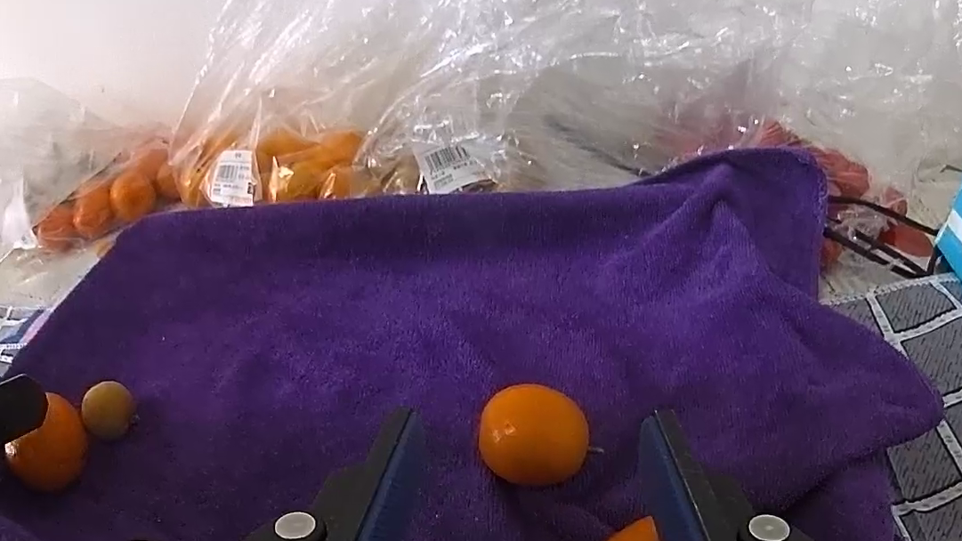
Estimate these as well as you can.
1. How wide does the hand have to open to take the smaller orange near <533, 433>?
1.3 in
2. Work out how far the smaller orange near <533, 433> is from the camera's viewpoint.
6.1 in
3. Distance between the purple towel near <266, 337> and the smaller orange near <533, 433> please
5.6 in
